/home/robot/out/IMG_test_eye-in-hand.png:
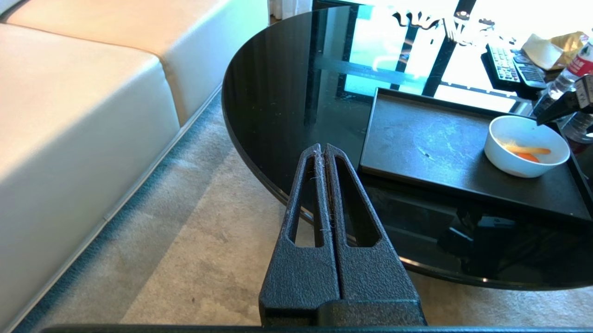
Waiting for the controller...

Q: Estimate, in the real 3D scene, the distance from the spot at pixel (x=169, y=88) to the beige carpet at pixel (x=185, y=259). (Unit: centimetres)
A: 50.3 cm
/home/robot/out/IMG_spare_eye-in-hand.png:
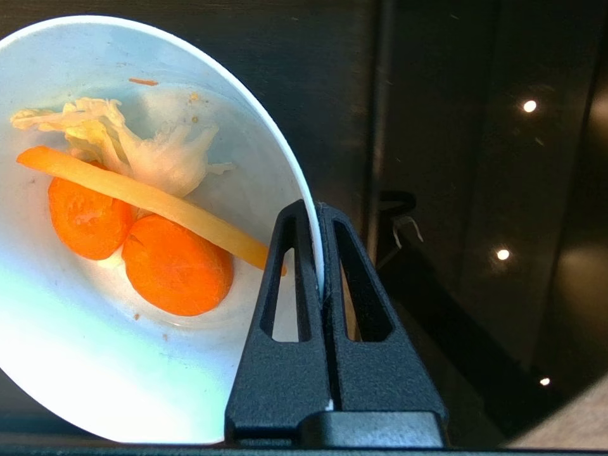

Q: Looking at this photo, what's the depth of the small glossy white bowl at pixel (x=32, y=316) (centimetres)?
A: 14.6 cm
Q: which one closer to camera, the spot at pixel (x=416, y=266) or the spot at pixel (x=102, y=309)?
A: The spot at pixel (x=102, y=309)
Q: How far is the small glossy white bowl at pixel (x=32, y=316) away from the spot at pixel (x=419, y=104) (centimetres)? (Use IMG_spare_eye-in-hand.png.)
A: 18.7 cm
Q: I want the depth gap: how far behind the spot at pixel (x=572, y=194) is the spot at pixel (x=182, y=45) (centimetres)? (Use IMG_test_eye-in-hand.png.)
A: 41.0 cm
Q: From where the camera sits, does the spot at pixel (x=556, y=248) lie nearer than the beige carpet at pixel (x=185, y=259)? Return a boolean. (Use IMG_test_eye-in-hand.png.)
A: True
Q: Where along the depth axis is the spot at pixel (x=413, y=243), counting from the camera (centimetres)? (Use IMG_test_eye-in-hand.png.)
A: 41.8 cm
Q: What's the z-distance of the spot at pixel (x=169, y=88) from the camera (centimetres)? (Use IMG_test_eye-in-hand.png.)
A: 89.8 cm
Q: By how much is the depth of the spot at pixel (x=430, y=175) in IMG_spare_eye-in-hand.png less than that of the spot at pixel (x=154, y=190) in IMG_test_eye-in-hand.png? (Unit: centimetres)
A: 82.0 cm
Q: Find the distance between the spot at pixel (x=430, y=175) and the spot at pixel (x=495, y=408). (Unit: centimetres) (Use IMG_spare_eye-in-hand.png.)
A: 13.6 cm
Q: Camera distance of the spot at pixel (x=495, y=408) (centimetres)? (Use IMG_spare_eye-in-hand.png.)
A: 23.2 cm
